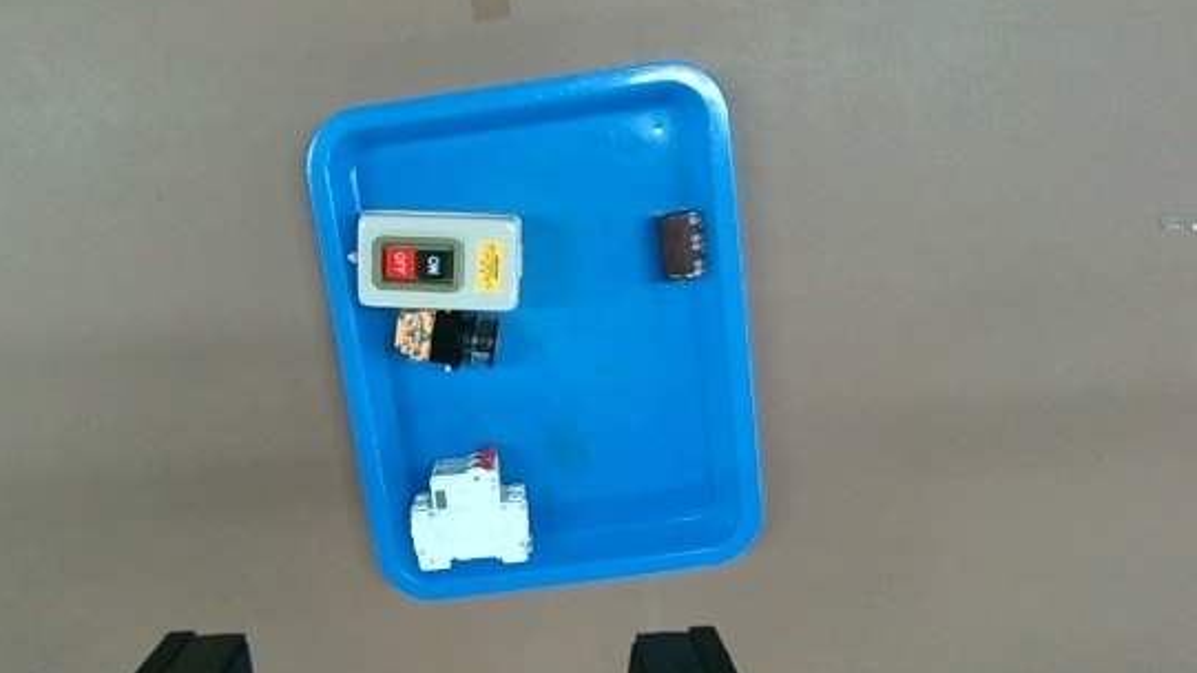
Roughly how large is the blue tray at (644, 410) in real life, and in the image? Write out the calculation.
Real span: about 33.1 cm
Opposite edges: (510, 85), (576, 583)
Apparent span = sqrt((576 - 510)^2 + (583 - 85)^2) = 502 px
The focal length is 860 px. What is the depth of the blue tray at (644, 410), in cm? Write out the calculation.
Distance = focal length * real span / apparent span = 860 * 33.1 / 502 = 56.7 cm
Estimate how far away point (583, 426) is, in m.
0.595
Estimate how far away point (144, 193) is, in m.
0.567
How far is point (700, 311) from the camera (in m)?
0.572
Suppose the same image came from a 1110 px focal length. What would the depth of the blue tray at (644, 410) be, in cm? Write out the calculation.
Distance = focal length * real span / apparent span = 1110 * 33.1 / 502 = 73.2 cm
